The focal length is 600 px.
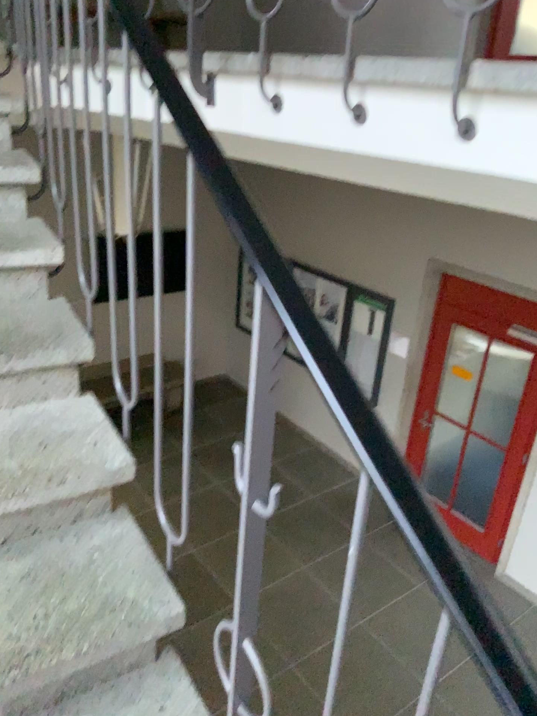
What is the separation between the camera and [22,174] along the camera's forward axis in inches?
70.0

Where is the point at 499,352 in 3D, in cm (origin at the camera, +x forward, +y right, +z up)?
(484, 186, 5)

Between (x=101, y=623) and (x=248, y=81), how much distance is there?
1.38 meters

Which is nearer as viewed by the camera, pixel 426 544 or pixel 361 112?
pixel 426 544

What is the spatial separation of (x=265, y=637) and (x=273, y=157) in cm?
363

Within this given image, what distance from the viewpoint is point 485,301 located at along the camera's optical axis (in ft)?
15.8

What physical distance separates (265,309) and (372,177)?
943 millimetres

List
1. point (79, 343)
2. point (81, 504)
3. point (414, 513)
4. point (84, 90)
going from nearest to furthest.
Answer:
1. point (414, 513)
2. point (81, 504)
3. point (79, 343)
4. point (84, 90)

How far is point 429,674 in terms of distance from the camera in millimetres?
678

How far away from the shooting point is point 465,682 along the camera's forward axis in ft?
12.8

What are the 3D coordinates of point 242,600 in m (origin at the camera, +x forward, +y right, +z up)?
(1.05, -0.04, -0.42)

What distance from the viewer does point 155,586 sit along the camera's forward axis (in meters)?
1.23

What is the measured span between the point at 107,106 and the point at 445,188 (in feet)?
3.46

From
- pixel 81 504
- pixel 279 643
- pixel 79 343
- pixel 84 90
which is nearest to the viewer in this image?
pixel 81 504

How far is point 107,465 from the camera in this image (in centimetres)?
136

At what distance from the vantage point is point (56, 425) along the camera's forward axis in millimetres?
1426

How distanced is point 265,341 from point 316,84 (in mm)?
956

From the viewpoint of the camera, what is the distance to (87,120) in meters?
1.61

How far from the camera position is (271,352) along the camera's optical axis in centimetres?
82

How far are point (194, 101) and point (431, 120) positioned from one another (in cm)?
81

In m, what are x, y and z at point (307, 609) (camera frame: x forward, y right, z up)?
(4.66, 0.30, -1.93)

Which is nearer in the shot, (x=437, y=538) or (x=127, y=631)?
(x=437, y=538)
